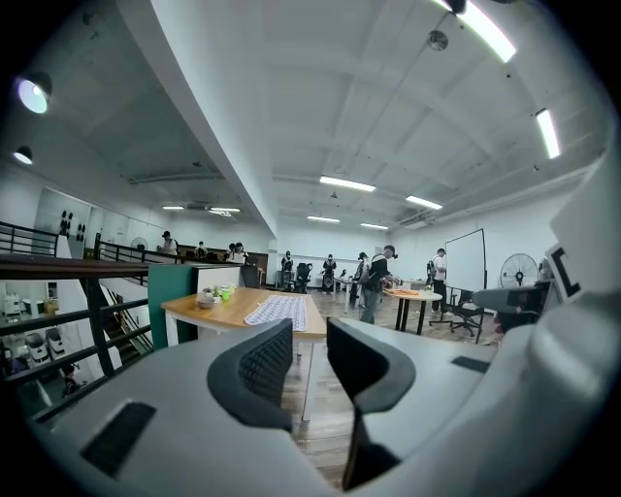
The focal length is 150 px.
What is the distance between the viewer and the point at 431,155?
2502 millimetres

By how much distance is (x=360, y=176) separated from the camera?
375.1cm

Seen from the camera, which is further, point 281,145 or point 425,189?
point 425,189

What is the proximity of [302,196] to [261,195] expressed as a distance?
7.309 ft

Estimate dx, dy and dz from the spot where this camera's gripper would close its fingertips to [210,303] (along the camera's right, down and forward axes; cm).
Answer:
(-64.6, 30.8, 68.1)

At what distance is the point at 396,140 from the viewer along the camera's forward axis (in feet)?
7.851

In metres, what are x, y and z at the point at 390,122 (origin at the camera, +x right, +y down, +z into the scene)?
(1.501, -2.327, 2.039)

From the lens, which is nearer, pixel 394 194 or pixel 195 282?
pixel 195 282

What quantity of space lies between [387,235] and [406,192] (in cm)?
229.1

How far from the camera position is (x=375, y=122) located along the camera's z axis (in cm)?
210.9

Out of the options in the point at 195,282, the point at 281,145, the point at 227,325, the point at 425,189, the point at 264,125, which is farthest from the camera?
the point at 425,189

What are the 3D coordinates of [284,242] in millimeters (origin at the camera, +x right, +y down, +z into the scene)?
(-1015, -183, 5736)

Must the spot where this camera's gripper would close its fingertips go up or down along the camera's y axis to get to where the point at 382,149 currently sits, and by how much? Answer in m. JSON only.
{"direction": "up", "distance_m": 2.227}

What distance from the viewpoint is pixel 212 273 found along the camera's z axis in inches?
50.83

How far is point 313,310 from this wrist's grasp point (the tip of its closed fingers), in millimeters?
1083

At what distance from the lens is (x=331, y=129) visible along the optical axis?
2.406 metres

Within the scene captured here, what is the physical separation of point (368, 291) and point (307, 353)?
4.497 feet

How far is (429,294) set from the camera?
6.490ft

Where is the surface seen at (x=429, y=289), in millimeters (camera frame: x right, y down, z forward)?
(2072, 750, 2080)

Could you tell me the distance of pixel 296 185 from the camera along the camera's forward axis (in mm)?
4368

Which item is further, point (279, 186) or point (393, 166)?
point (279, 186)

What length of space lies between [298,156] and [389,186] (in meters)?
2.885

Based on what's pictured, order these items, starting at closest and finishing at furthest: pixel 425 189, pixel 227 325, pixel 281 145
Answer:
pixel 227 325
pixel 281 145
pixel 425 189

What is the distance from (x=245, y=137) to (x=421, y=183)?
15.315 ft

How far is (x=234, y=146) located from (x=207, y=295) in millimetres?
1651

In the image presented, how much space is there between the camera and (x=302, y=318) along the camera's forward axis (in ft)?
2.867

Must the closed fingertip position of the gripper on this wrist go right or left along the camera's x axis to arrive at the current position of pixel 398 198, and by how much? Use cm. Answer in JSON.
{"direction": "right", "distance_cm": 296.4}
